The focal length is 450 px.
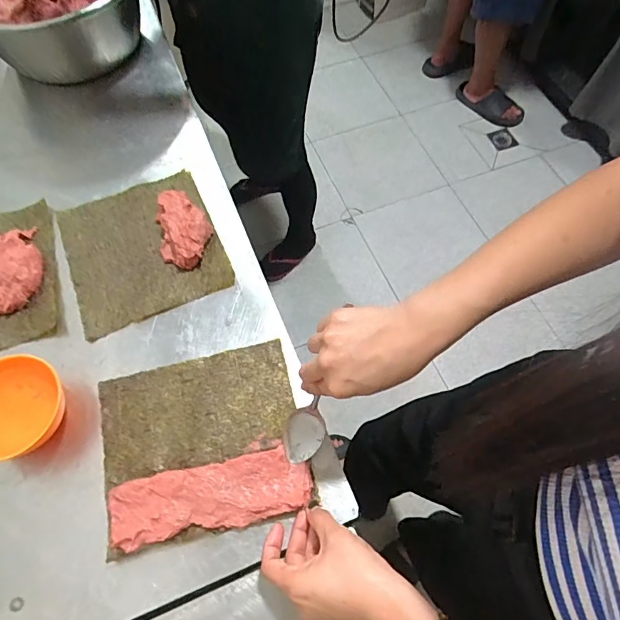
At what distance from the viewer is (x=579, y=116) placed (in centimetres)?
164.9

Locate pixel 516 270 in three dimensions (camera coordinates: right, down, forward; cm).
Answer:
(15.6, -3.0, 33.8)

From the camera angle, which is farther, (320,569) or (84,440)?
(84,440)

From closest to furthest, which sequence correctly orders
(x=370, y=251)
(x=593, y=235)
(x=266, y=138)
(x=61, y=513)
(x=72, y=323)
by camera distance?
(x=593, y=235) → (x=61, y=513) → (x=72, y=323) → (x=266, y=138) → (x=370, y=251)

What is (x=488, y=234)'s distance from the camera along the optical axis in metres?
1.617

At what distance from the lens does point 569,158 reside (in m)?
1.744

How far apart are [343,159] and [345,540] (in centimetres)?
160.5

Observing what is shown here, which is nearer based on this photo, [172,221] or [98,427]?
[98,427]

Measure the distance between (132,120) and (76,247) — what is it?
255 mm

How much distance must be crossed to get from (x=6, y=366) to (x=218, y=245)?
0.875ft

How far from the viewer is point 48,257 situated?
57.1 cm

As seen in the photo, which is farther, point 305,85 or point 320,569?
point 305,85

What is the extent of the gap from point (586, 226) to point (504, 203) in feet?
4.728

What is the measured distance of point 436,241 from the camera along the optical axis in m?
1.607

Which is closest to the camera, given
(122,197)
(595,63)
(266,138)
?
(122,197)

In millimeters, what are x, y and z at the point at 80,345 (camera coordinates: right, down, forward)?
(-266, 42, 521)

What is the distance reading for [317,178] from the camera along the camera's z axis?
169.4cm

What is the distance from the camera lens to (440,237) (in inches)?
63.50

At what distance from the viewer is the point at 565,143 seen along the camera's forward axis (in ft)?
5.734

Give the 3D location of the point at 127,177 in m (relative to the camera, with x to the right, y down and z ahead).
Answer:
(-0.261, -0.190, 0.646)

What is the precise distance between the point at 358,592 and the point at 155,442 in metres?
0.247

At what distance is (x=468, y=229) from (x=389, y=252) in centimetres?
30.5

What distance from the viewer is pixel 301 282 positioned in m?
1.461
